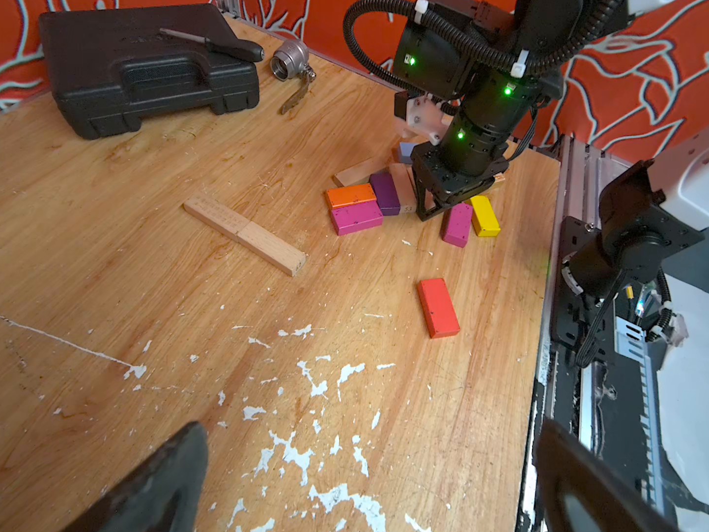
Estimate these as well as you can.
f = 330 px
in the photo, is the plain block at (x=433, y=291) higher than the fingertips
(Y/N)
Y.
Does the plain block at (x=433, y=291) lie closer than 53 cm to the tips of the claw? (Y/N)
Y.
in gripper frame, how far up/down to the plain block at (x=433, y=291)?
Down 12.0 cm.
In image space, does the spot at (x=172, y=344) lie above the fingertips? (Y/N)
Y.
